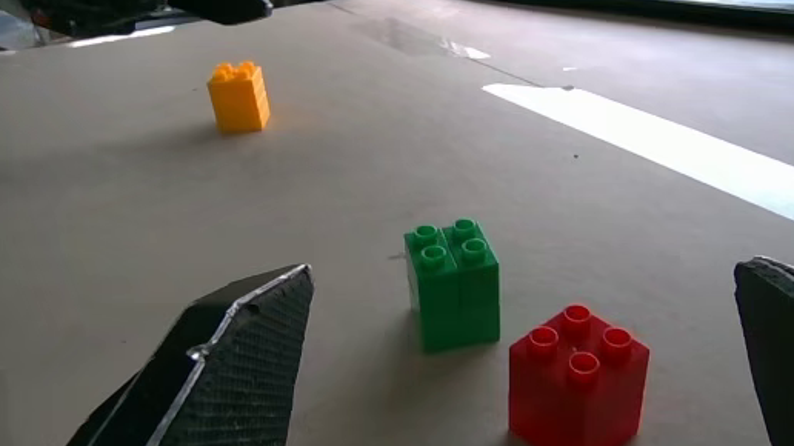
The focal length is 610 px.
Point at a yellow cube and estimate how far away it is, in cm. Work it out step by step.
Pixel: (237, 94)
Edges: (232, 64), (247, 132)
Span in pixels = sqrt((247 - 232)^2 + (132 - 64)^2) = 70 px
Actual span: about 4.6 cm
Distance = focal length * actual span / span in pixels = 610 * 4.6 / 70 = 40.1 cm
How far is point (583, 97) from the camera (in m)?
0.445
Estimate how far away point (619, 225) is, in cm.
30.0
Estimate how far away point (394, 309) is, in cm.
25.5
